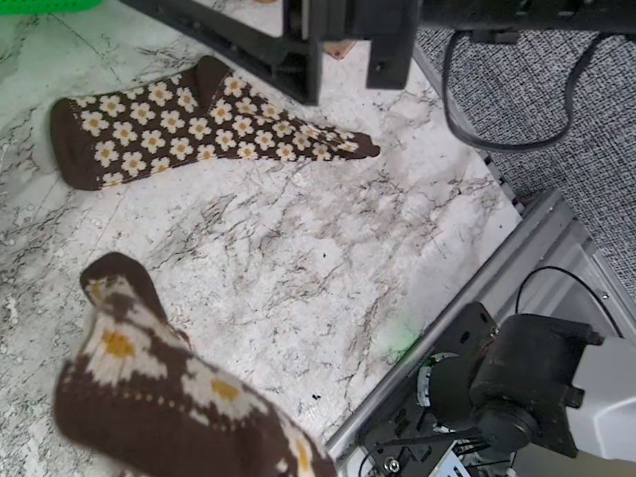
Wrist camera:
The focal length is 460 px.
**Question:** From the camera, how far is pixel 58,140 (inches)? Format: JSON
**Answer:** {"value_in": 13.5}

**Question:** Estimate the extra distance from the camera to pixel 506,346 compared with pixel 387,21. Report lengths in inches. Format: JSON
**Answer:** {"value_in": 8.7}

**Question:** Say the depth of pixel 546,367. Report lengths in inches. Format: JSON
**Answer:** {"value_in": 14.1}

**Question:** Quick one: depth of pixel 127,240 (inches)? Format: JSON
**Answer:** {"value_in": 14.1}

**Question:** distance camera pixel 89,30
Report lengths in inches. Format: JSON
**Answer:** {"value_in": 15.1}

